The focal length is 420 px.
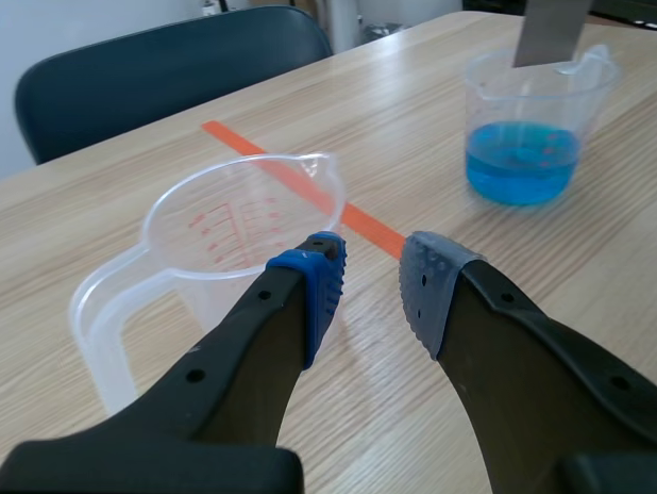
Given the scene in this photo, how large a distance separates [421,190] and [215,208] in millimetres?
175

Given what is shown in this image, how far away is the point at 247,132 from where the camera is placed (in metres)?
0.46

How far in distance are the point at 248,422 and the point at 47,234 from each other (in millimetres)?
349

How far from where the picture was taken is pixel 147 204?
0.37 meters

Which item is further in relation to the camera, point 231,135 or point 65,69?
point 65,69

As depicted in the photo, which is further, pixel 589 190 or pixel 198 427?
pixel 589 190

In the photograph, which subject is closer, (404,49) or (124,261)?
(124,261)

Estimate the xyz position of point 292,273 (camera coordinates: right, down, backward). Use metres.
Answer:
(-0.010, 0.007, -0.113)

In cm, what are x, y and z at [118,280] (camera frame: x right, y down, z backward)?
(-8.5, 1.4, -17.0)

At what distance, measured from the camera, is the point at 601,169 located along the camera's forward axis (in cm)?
32.7

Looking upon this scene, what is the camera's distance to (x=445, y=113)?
0.44 m

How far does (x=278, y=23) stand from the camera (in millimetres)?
615

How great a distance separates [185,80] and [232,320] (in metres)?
0.57

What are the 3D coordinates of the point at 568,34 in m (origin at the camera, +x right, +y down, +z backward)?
(0.156, -0.138, -0.271)

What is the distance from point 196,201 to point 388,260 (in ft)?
0.42

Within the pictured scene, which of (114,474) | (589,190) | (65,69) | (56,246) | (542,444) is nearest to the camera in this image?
(114,474)

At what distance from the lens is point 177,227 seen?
20.7 cm

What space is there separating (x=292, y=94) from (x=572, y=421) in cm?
51.9

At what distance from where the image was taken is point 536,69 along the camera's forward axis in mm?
299

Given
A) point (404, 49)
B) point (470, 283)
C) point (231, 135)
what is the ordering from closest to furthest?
point (470, 283)
point (231, 135)
point (404, 49)

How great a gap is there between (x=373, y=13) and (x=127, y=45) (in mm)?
2099

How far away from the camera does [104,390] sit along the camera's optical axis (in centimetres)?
17.8

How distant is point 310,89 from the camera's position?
0.54 metres
